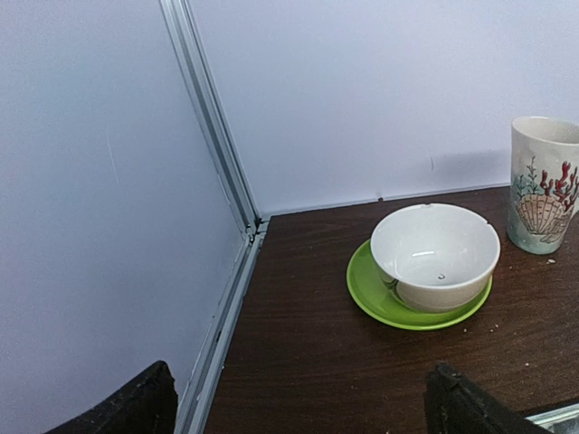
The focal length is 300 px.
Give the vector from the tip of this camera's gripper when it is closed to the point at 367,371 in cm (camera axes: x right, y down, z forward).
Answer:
(5.9, 7.0, 14.0)

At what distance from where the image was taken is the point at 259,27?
360 millimetres

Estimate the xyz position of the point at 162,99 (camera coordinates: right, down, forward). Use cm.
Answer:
(-16.4, -15.4, 32.6)

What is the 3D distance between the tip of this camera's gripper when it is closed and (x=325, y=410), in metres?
0.153

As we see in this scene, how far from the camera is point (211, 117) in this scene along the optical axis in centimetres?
41.7

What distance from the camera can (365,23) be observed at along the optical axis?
0.342 metres

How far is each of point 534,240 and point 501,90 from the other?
0.785 ft

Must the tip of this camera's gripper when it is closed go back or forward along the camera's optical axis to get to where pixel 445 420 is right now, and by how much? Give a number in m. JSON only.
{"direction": "back", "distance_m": 0.018}

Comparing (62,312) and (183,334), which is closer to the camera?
(62,312)

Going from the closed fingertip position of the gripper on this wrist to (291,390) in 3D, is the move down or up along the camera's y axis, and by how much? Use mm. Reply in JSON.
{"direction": "down", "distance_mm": 87}

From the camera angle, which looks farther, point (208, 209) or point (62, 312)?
point (208, 209)

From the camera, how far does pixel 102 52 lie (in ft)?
0.734

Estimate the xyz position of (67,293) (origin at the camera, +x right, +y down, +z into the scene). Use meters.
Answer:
(-0.170, 0.050, 0.178)

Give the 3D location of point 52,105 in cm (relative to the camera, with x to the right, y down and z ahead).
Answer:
(-19.2, -9.5, 17.3)

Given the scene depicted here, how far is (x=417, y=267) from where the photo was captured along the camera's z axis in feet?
0.958

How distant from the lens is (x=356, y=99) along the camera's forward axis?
0.403 m

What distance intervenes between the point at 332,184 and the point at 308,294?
211 millimetres

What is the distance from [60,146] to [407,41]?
1.381 ft

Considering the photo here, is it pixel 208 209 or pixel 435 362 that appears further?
pixel 208 209

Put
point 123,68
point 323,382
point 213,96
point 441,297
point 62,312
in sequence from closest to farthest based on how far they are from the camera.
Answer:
point 62,312 < point 441,297 < point 323,382 < point 123,68 < point 213,96

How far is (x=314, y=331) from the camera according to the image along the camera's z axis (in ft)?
0.931

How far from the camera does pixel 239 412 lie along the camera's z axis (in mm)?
223

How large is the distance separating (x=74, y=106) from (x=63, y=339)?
18.7cm

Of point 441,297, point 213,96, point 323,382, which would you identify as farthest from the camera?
point 213,96

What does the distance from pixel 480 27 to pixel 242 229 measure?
0.491 meters

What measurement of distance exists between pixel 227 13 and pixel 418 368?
1.584 feet

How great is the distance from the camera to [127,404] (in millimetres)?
63
